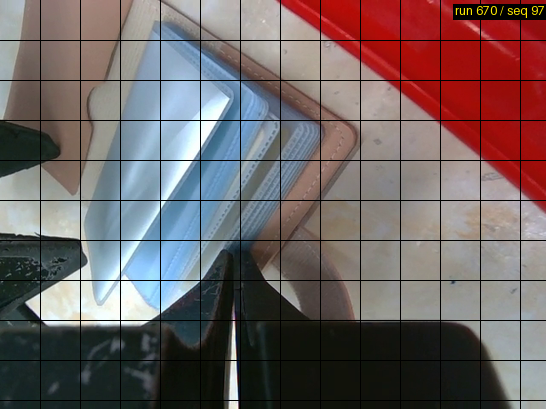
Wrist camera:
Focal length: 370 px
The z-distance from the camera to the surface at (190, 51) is 12.7 centimetres.
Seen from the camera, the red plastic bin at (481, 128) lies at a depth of 8.3 centimetres.
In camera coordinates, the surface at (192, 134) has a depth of 12.5 centimetres.
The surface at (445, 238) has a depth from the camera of 12.4 centimetres.
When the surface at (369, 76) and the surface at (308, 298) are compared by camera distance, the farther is the surface at (308, 298).
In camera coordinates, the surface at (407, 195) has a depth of 12.5 centimetres.
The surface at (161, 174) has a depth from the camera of 13.4 centimetres.
